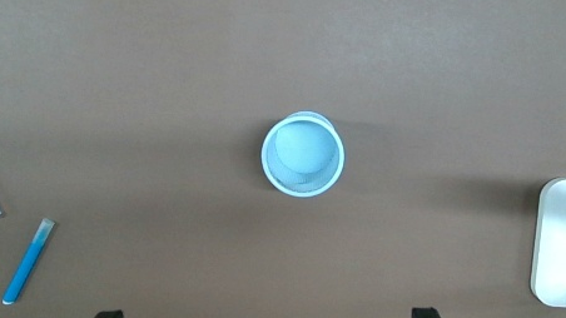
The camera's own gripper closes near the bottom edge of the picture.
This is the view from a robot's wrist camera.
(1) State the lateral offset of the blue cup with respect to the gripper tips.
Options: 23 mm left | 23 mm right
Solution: 23 mm left
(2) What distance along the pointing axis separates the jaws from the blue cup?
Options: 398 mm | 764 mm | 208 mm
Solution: 398 mm
